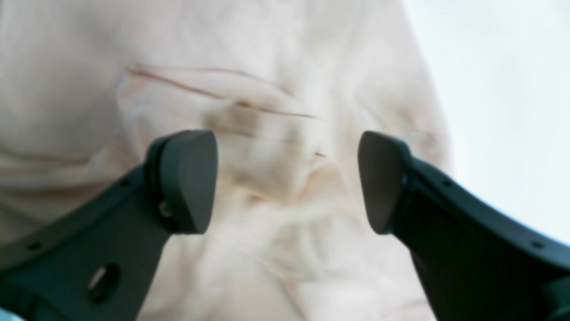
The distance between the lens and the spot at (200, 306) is 0.199 m.
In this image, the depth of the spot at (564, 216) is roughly 0.217 m.
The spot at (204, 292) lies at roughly 0.201 m from the camera.
